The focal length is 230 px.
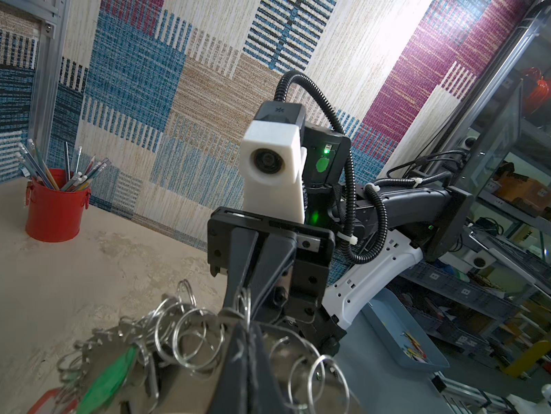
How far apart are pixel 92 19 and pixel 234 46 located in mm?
337

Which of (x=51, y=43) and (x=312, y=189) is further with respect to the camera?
(x=51, y=43)

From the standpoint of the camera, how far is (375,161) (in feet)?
2.336

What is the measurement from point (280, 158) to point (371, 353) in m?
0.722

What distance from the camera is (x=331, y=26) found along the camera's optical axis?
0.561 metres

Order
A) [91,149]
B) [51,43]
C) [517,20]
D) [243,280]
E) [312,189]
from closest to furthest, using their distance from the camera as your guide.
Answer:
[243,280], [312,189], [51,43], [91,149], [517,20]

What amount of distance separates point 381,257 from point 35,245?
669mm

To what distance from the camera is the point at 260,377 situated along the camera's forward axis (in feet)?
0.221

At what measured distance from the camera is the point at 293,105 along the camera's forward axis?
149 mm

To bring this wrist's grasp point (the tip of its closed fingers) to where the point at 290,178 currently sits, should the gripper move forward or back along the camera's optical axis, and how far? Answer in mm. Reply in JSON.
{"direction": "forward", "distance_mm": 57}

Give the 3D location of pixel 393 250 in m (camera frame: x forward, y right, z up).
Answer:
(0.458, 0.211, -0.072)

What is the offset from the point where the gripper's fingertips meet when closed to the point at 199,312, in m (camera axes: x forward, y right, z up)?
(0.025, -0.027, -0.004)

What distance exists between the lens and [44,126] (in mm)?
526

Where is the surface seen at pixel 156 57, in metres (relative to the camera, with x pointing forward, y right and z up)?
(0.527, -0.293, 0.346)

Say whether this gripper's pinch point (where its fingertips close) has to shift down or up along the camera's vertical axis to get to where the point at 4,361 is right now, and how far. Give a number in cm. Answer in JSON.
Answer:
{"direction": "down", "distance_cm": 14.0}

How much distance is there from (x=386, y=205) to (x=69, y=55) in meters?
0.759

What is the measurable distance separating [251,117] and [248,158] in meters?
0.506

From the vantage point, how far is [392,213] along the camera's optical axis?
1.160 feet

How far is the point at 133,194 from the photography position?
646mm

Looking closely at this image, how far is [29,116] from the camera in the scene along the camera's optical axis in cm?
50.5

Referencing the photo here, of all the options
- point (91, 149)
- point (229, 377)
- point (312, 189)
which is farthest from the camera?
point (91, 149)

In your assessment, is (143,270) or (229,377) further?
(143,270)

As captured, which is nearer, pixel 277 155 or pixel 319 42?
pixel 277 155

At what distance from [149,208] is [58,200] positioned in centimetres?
27.8

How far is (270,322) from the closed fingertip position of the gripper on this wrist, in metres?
0.083

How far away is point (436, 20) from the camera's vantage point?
596mm

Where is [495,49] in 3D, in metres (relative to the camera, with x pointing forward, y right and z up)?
(0.646, 0.543, 0.369)
